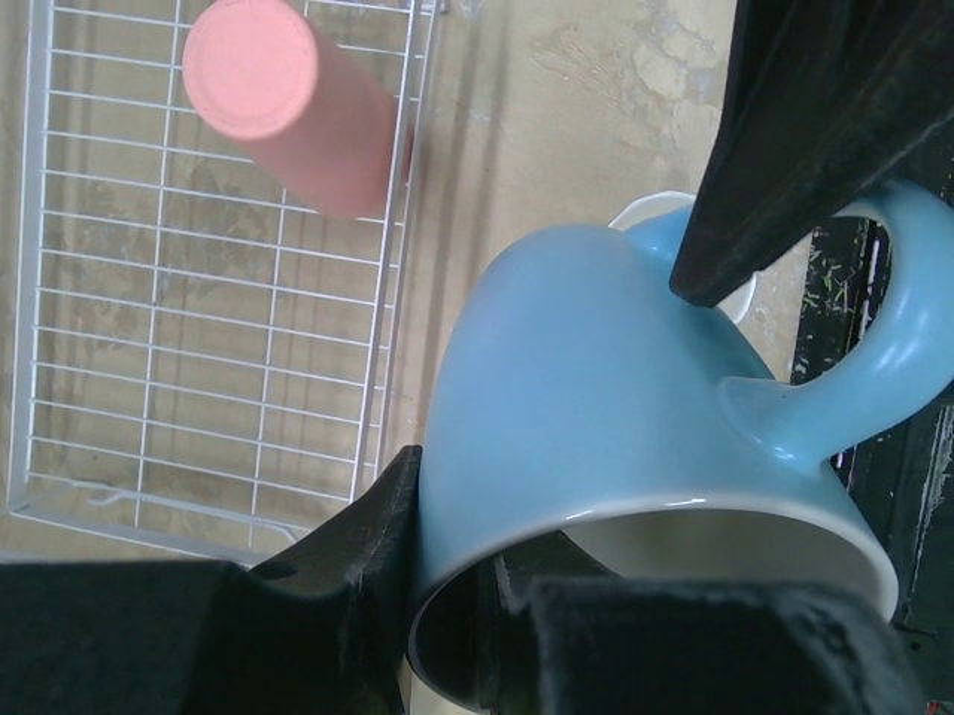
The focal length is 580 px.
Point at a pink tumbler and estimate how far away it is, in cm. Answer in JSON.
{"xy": [270, 82], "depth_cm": 24.0}
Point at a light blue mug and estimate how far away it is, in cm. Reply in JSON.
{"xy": [607, 413], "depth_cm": 8.7}
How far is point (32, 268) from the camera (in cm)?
44.1
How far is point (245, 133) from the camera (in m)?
0.24
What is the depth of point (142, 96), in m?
0.42
